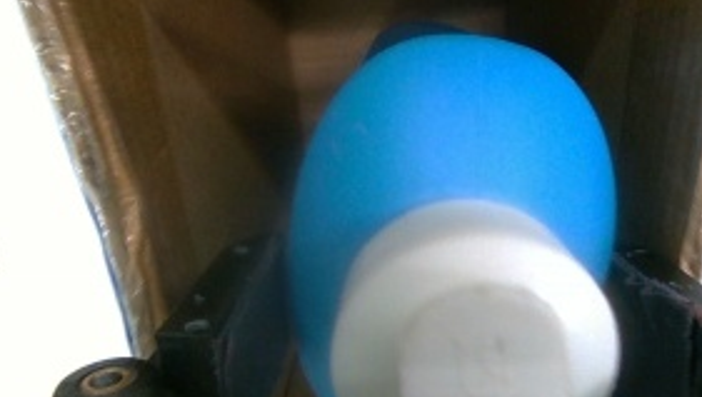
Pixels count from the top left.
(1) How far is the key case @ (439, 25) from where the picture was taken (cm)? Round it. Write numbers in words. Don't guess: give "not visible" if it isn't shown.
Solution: not visible
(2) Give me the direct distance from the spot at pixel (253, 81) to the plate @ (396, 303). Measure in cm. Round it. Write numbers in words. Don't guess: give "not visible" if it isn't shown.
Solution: not visible
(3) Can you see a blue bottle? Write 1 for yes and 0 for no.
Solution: 1
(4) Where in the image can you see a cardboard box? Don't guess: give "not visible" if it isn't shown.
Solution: (151, 126)
